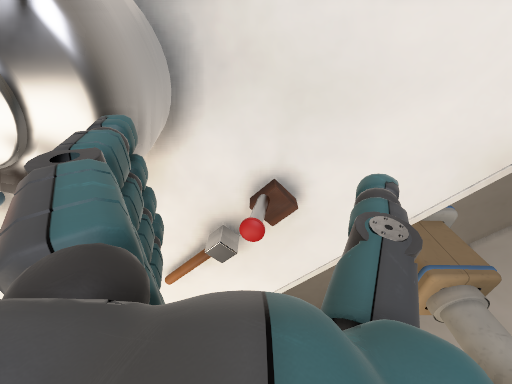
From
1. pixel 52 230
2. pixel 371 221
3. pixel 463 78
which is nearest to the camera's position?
pixel 52 230

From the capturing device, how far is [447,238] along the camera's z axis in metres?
0.629

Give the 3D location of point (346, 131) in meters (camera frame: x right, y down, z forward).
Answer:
(0.134, -0.089, 0.319)

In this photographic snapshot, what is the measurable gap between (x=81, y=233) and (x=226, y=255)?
0.367 meters

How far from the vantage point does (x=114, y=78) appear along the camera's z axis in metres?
0.156

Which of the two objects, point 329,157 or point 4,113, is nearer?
point 4,113

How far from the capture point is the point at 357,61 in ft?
0.887

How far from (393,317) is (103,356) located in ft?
0.274

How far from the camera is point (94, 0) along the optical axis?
5.70 inches

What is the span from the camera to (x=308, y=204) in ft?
1.292

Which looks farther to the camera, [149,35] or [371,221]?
[149,35]

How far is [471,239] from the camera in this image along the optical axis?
5.628 ft

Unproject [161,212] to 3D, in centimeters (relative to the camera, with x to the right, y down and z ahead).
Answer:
(-17.6, 3.8, 40.3)

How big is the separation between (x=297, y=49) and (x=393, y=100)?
14.9 centimetres

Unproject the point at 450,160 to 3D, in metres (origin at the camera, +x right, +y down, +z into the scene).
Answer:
(0.311, -0.050, 0.346)

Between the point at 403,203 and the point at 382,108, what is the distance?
0.189 meters

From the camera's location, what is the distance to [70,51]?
135 millimetres

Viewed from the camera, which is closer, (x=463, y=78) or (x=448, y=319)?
(x=463, y=78)

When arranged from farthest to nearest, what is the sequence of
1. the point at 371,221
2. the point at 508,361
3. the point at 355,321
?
the point at 508,361
the point at 371,221
the point at 355,321

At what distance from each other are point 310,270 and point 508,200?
6.297ft

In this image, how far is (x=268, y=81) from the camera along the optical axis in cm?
28.3

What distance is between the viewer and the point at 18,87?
0.134 meters

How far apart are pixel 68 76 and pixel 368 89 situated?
31.5 centimetres
